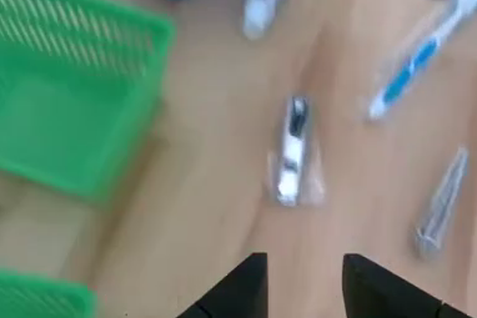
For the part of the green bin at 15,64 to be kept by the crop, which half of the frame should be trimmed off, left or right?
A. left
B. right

B. right

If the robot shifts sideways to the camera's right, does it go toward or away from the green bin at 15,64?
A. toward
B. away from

B. away from

